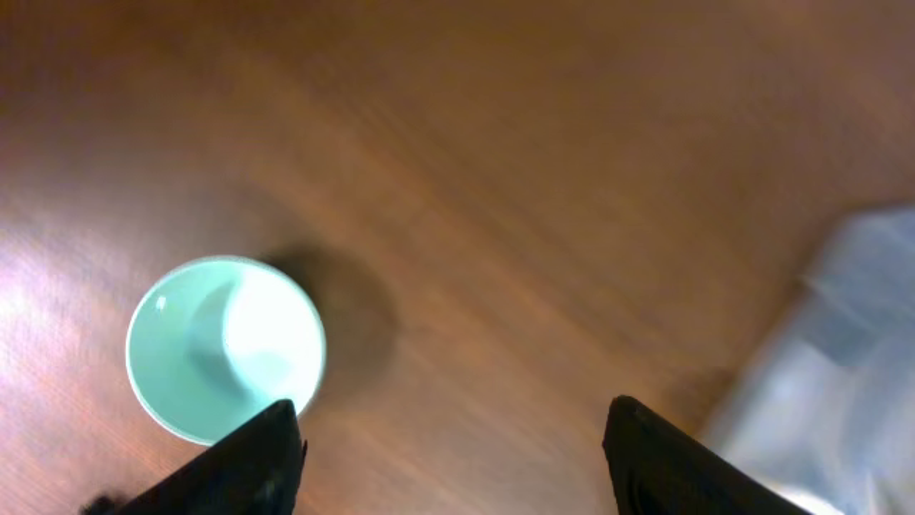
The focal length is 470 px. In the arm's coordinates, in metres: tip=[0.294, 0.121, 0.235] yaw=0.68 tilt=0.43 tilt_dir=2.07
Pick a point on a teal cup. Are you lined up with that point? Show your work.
Teal cup: at (226, 351)
Where the gripper would land: (428, 292)
Offset right in the image ≈ -0.147 m
Offset up in the image ≈ -0.043 m
Image right, in the arm's axes = (cos(yaw), sin(yaw)) = (cos(0.68), sin(0.68)) = (0.778, 0.629)
Image up, in the arm's axes = (-sin(yaw), cos(yaw)) = (-0.629, 0.778)
Move = offset right × image right + offset up × image up = -0.147 × (0.778, 0.629) + (-0.043) × (-0.629, 0.778) = (-0.087, -0.126) m
Goal = tip + move = (0.294, 0.121) + (-0.087, -0.126) = (0.207, -0.005) m
Length of the move = √((-0.087)² + (-0.126)²) = 0.153 m
Lined up (within 0.02 m)? 0.153 ≥ 0.02, so no
